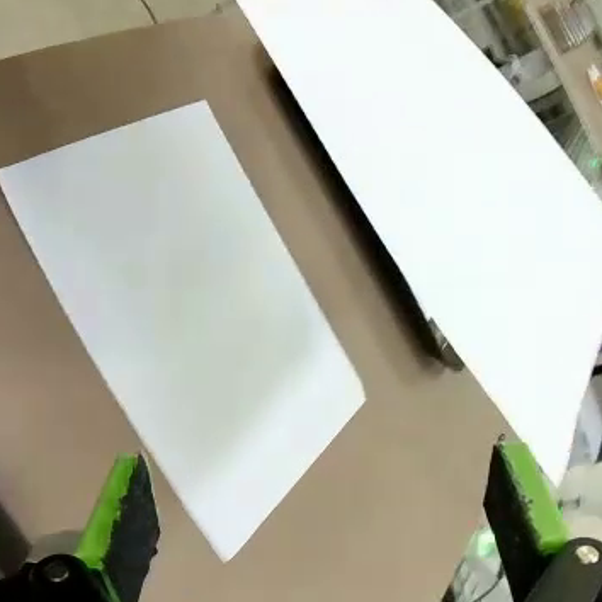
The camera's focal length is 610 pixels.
Would the part of the paper at (186, 300) survive a crop that discards the right half of the image? -> Yes.
Someone directly in front of the camera, looking back at it, wants to face the paper at (186, 300). Should they turn left or right? -> Right.
